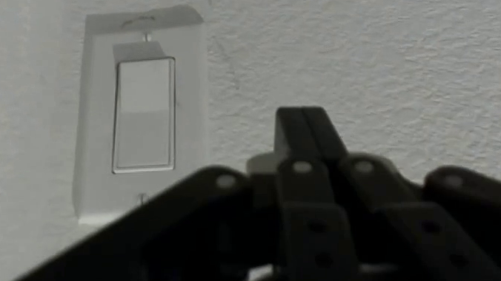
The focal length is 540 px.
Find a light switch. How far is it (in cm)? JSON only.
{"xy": [145, 108], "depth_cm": 29.7}
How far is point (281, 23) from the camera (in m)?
0.31
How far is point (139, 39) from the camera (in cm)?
31.8
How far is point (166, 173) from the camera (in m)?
0.28
